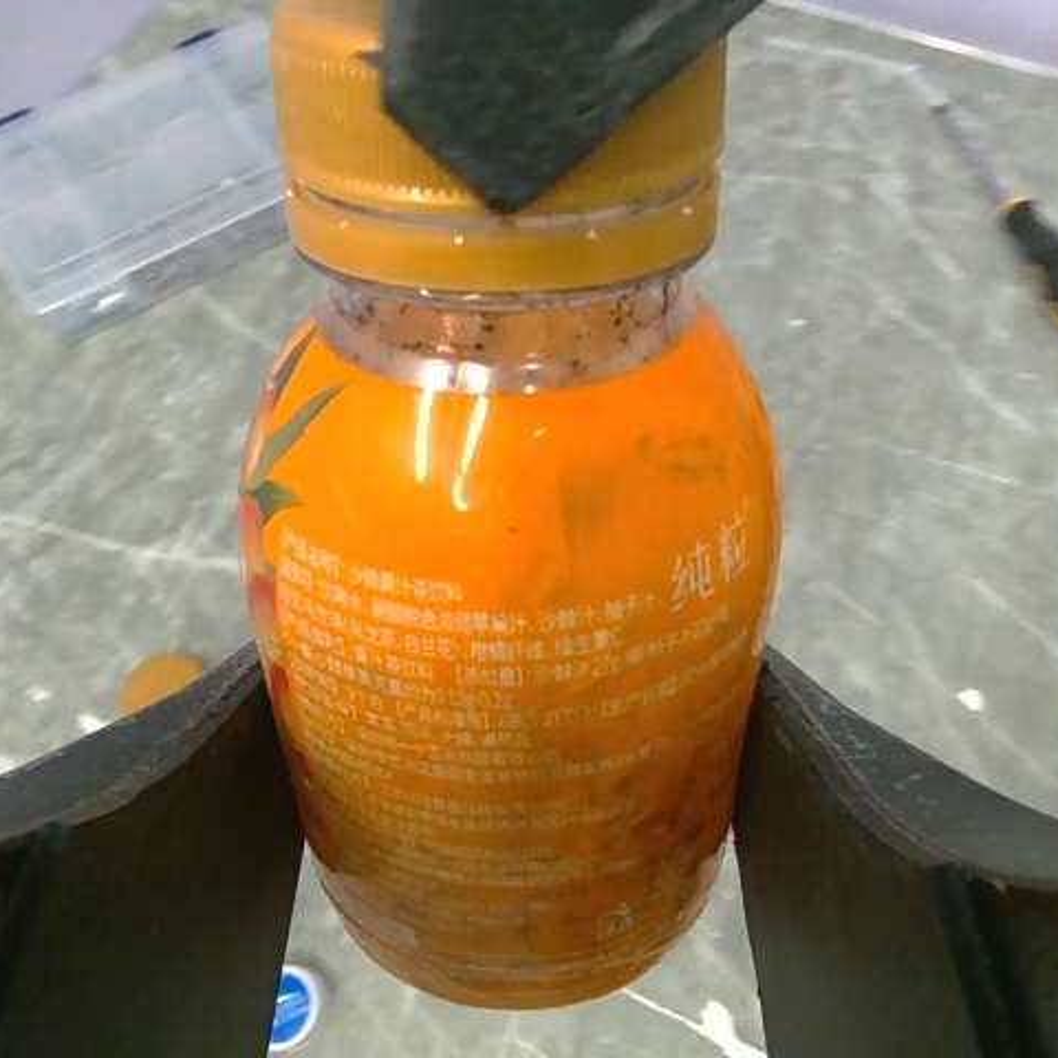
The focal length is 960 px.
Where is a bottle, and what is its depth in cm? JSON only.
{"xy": [512, 519], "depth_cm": 8.6}
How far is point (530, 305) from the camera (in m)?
0.083
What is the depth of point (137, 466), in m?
0.484
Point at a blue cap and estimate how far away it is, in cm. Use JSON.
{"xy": [303, 1012], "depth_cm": 36.6}
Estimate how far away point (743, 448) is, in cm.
9.8
